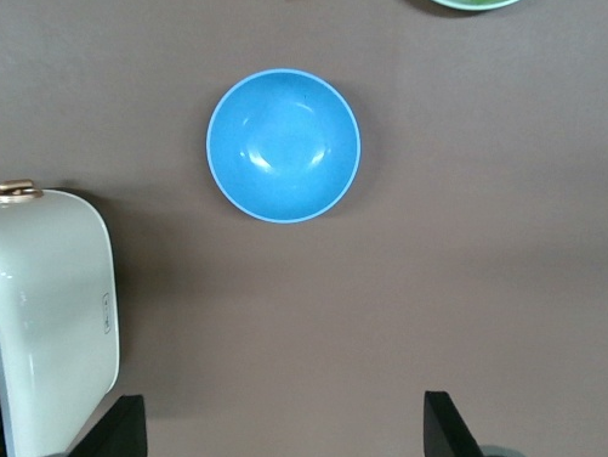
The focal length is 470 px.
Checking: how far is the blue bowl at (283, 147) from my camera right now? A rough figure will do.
0.45m
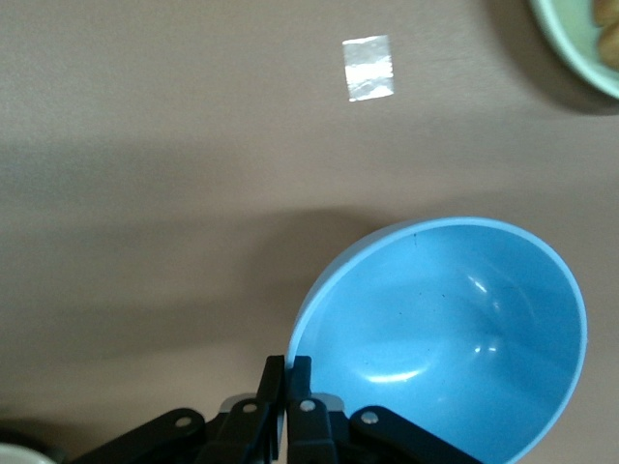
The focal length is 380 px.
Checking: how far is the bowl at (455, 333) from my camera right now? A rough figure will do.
0.19m
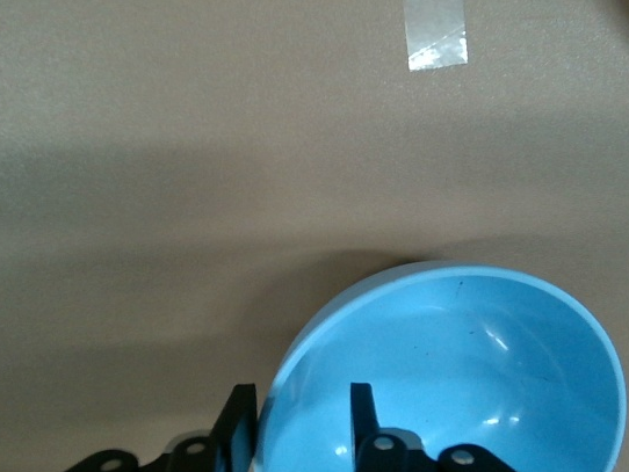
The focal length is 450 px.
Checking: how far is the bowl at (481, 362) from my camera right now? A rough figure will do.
0.19m
